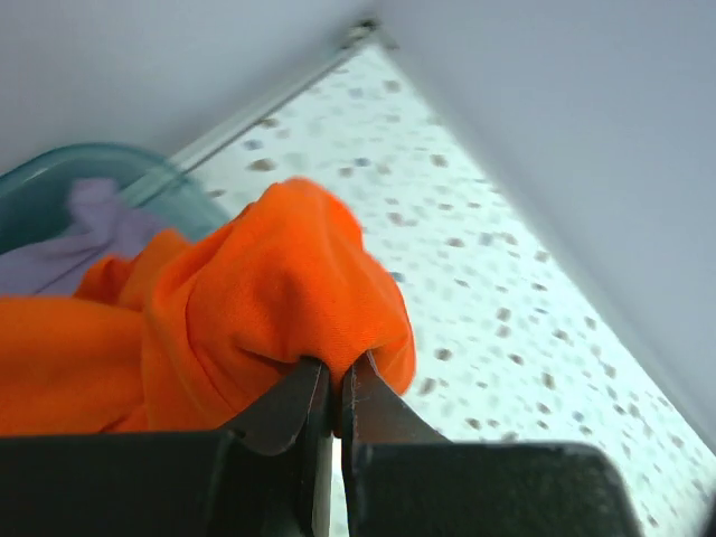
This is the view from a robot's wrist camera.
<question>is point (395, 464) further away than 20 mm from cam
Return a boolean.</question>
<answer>true</answer>
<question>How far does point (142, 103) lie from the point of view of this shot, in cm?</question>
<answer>34</answer>
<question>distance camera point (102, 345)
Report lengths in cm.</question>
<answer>19</answer>
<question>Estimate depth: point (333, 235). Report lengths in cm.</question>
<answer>14</answer>
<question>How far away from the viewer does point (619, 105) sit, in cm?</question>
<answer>47</answer>
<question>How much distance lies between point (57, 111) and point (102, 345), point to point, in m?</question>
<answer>0.18</answer>
